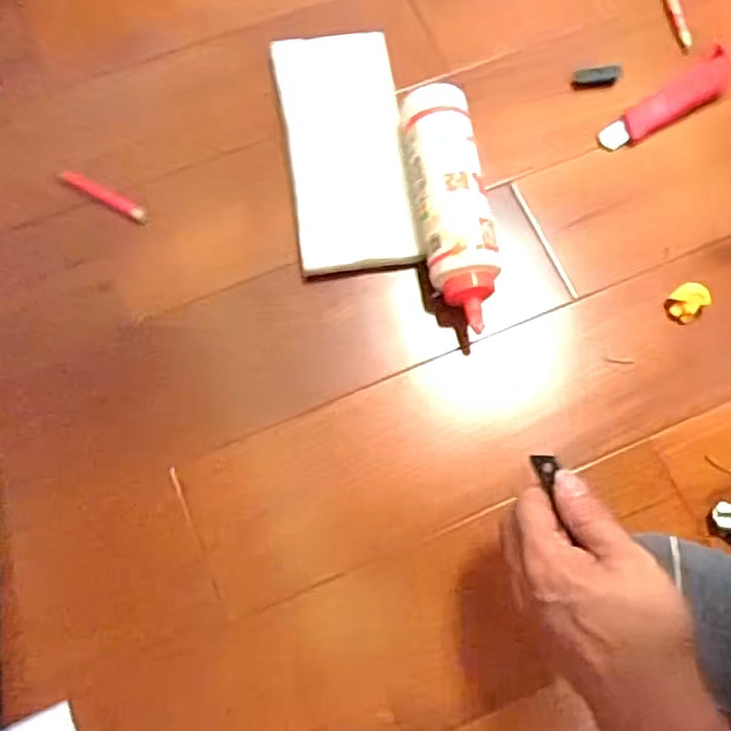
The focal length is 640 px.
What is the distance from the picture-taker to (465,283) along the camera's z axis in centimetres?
50.3

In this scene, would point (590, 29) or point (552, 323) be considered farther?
point (590, 29)

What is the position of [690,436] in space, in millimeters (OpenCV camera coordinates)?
(264, 58, 515)

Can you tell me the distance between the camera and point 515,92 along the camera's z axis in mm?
611

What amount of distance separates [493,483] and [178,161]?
15.48 inches

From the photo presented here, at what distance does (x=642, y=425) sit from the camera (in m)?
0.516

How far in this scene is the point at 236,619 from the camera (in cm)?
47.1

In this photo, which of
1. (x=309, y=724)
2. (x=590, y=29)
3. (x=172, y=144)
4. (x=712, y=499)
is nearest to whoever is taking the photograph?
(x=309, y=724)

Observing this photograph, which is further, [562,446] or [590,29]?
[590,29]

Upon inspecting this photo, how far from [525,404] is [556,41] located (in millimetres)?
389

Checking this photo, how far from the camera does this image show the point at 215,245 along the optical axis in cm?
54.5

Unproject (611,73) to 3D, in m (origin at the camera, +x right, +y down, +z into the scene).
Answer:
(0.240, -0.285, 0.620)

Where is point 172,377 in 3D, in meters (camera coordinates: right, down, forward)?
(-0.156, 0.010, 0.514)

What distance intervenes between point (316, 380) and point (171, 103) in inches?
11.59

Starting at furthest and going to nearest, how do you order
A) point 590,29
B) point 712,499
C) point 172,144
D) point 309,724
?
point 590,29
point 172,144
point 712,499
point 309,724

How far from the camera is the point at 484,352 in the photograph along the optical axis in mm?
528

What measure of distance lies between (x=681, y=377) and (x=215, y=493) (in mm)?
393

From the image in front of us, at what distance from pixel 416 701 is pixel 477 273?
0.319 meters

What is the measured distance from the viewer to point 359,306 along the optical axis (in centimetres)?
54.4

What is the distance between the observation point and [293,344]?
1.737 feet

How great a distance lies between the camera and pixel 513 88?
2.009ft

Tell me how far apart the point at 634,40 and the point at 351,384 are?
1.505ft
